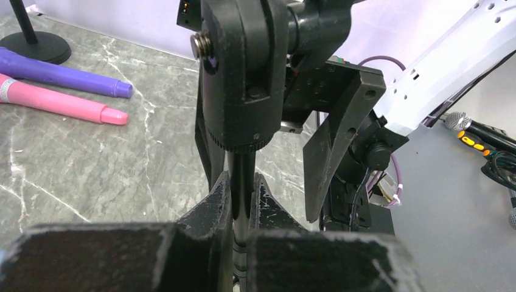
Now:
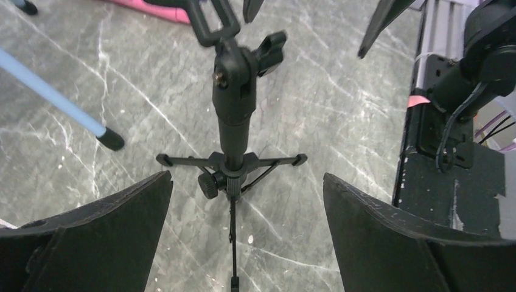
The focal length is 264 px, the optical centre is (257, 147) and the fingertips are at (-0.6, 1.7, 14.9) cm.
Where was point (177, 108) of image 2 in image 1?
[111, 217]
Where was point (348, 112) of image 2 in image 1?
[273, 194]
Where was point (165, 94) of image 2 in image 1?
[96, 203]
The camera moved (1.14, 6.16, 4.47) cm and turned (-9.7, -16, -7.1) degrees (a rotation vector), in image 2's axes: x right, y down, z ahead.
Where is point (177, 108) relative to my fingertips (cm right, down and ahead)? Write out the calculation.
Match in image 1: (111, 217)
Lens distortion: small
With the camera's turn undone = (111, 217) rotated by (9.7, 16, 7.1) degrees = (195, 154)
Shift in y = 154 - 108 = 46 px
Pixels from centre = 154 - 147 = 7 px
Depth = (focal length * move down - pixels from centre * move ahead) / shift = (264 * 6.16 - 7 * 4.47) / 46 = (1626.24 - 31.29) / 46 = 1594.95 / 46 = 34.7 cm
Right of the camera = (x - centre x) * depth / focal length = (177 - 257) * 34.7 / 264 = -10.5 cm
Down from the camera = (y - centre y) * depth / focal length = (108 - 147) * 34.7 / 264 = -5.1 cm
Offset = (right, down, depth) - fingertips = (-10.5, -5.1, 34.7) - (-0.6, 1.7, 14.9) = (-9.9, -6.8, 19.8) cm
Would the fingertips close on that exact spot? no
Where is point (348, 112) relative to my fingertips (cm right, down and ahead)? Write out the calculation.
Match in image 1: (273, 194)
Lens distortion: small
With the camera's turn undone = (273, 194) rotated by (9.7, 16, 7.1) degrees = (346, 156)
Shift in y = 156 - 112 = 44 px
Pixels from centre = 156 - 147 = 9 px
Depth = (focal length * move down - pixels from centre * move ahead) / shift = (264 * 6.16 - 9 * 4.47) / 44 = (1626.24 - 40.23) / 44 = 1586.01 / 44 = 36.0 cm
Right of the camera = (x - centre x) * depth / focal length = (348 - 257) * 36.0 / 264 = 12.4 cm
Down from the camera = (y - centre y) * depth / focal length = (112 - 147) * 36.0 / 264 = -4.8 cm
Offset = (right, down, depth) - fingertips = (12.4, -4.8, 36.0) - (-0.6, 1.7, 14.9) = (13.0, -6.5, 21.1) cm
Would the fingertips close on that exact spot? no
